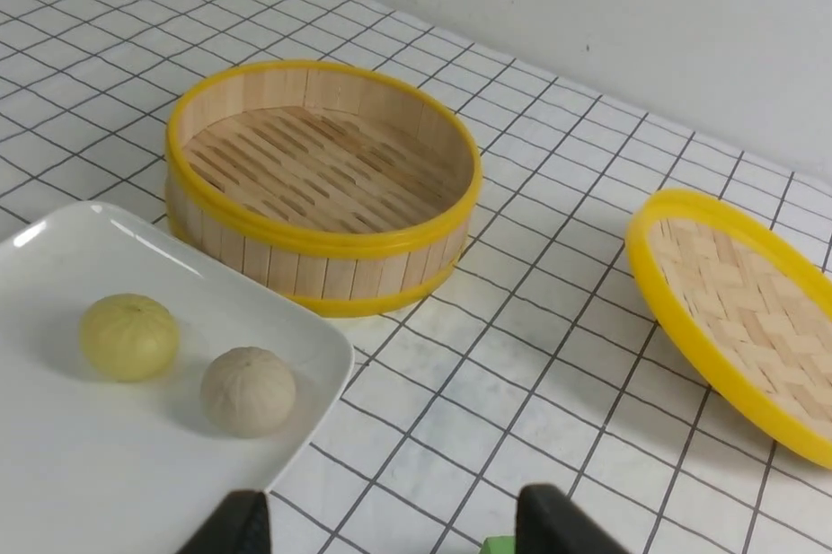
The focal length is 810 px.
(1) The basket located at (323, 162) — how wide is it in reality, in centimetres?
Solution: 22 cm.
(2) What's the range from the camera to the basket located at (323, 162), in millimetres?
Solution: 617 mm.
